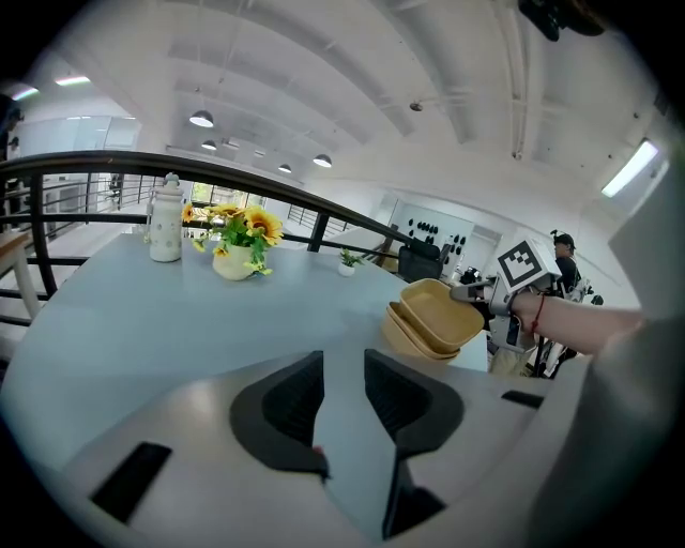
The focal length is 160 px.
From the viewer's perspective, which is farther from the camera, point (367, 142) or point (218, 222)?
point (367, 142)

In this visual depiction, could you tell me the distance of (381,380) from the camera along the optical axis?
0.262 ft

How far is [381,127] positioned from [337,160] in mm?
1904

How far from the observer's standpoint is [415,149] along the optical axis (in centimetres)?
319.5

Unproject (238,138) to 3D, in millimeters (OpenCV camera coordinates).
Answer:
(-3368, -4393, 3770)

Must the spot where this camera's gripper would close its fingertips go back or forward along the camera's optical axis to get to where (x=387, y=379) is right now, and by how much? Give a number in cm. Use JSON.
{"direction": "back", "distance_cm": 3.5}

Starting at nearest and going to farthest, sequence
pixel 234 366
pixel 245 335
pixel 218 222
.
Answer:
pixel 234 366
pixel 245 335
pixel 218 222

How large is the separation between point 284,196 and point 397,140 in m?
4.56

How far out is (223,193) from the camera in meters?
4.01

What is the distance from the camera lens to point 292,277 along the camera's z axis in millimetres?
447

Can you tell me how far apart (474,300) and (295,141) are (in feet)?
20.48

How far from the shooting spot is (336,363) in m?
0.23

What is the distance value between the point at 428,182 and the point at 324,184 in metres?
3.60

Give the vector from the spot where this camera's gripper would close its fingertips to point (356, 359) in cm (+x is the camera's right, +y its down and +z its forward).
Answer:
(1.6, 8.7, 14.0)

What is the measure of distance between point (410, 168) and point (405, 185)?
1.499ft

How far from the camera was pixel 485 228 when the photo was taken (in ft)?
12.67

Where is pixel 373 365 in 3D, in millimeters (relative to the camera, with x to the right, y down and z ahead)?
(19, 56, 90)

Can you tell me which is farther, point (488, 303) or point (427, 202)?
point (427, 202)

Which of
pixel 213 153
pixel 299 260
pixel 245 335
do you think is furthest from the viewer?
pixel 213 153

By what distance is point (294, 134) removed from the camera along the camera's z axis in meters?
3.96

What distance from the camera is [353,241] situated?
125.85 inches

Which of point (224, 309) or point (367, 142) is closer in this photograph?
point (224, 309)

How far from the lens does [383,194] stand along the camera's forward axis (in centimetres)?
422.5

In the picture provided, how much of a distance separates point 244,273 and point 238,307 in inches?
2.74

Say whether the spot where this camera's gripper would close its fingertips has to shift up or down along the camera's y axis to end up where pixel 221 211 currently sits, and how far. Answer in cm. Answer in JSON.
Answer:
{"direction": "up", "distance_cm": 18.4}

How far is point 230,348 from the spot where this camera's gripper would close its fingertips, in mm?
181

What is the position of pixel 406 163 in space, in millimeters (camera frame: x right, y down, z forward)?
(1577, -2764, 3415)
